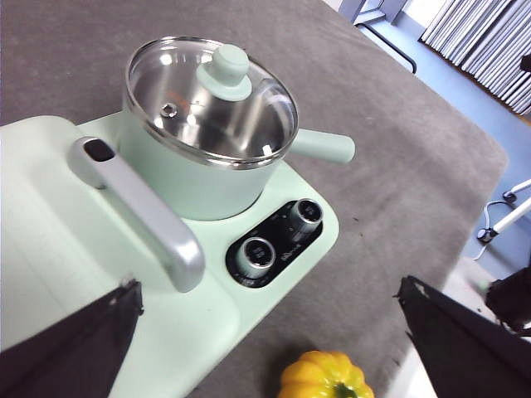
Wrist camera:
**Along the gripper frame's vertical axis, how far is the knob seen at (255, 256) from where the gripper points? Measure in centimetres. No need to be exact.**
10 centimetres down

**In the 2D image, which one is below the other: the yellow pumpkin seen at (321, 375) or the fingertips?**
the yellow pumpkin seen at (321, 375)

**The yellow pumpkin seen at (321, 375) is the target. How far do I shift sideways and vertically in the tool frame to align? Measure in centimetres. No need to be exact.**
4 centimetres to the right and 18 centimetres down

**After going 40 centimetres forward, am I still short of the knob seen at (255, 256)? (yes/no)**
no

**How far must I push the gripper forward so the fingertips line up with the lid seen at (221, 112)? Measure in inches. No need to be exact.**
around 9 inches

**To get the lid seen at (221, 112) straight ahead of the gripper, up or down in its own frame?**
up

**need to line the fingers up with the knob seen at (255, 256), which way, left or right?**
left

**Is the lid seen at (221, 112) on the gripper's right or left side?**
left

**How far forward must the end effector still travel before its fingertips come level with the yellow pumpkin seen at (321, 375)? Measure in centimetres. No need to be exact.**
around 15 centimetres

